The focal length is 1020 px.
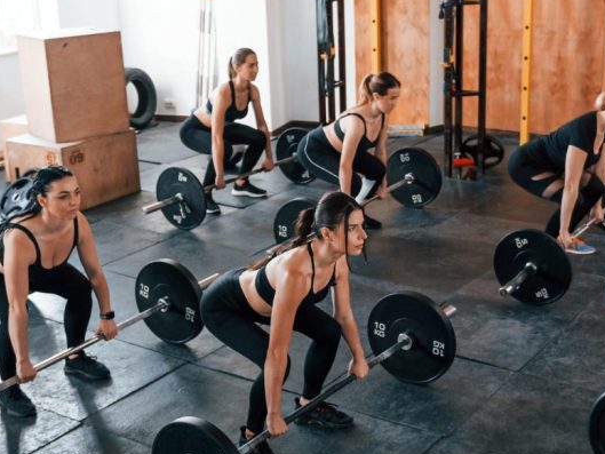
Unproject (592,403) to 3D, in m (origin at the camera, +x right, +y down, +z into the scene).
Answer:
(1.11, 0.67, 3.87)

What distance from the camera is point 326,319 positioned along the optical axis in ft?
11.2

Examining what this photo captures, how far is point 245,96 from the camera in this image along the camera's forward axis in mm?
6219

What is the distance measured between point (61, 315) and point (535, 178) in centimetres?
251

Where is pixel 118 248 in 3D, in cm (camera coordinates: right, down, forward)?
(-106, 13, 590)

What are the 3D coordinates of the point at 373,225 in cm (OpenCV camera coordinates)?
(42, -1, 606)

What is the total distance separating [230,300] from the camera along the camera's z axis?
134 inches

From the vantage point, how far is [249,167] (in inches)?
261

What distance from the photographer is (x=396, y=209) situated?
253 inches

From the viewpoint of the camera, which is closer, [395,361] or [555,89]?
[395,361]

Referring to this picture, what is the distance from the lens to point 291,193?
686 centimetres

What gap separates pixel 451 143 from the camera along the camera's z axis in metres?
6.93

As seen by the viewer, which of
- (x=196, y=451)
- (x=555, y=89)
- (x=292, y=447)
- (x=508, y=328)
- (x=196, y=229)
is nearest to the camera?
(x=196, y=451)

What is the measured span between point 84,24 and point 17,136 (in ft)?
6.58

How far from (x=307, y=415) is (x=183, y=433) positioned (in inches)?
34.6

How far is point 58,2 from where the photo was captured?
324 inches

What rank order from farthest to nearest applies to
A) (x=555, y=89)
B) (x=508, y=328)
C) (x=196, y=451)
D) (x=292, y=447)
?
(x=555, y=89)
(x=508, y=328)
(x=292, y=447)
(x=196, y=451)

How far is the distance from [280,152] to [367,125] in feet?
5.32

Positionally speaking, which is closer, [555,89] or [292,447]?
[292,447]

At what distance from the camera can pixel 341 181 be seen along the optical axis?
17.9 ft

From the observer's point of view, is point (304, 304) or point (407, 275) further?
point (407, 275)

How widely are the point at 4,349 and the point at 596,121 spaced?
2.90 meters

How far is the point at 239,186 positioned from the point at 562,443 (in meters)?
3.69
